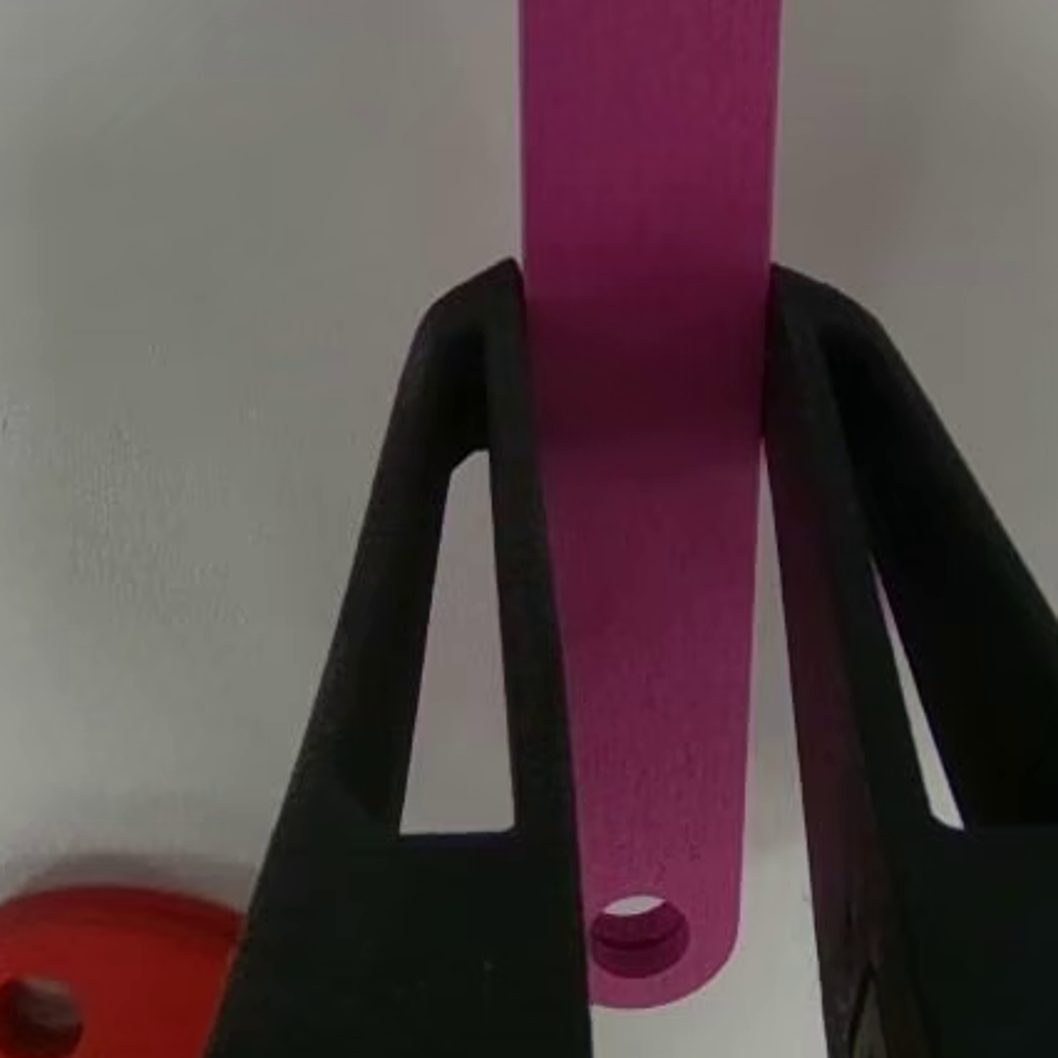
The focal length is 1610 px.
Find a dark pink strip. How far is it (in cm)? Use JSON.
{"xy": [656, 8], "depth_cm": 10.8}
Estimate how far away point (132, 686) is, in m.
0.158
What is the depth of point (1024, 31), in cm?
14.7
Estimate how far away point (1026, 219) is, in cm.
15.0
